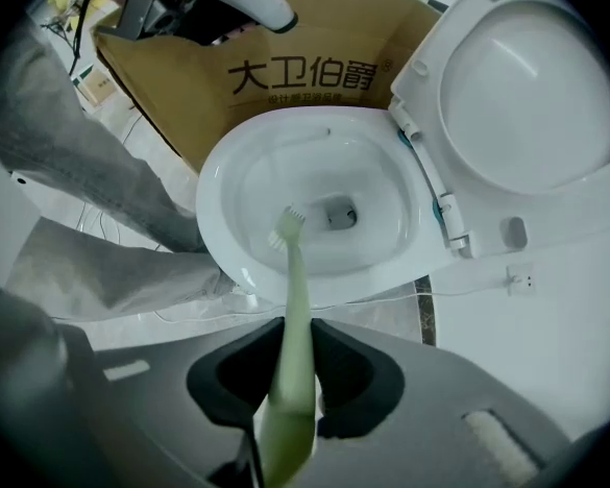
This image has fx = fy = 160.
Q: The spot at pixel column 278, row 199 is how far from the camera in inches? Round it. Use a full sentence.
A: From the viewpoint of this photo, the spot at pixel column 278, row 199 is 14 inches away.
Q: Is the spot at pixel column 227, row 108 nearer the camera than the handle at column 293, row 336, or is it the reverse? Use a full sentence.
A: Between the spot at pixel column 227, row 108 and the handle at column 293, row 336, the one more in the foreground is the handle at column 293, row 336.
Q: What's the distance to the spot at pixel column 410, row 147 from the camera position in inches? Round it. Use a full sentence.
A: The camera is separated from the spot at pixel column 410, row 147 by 10 inches.
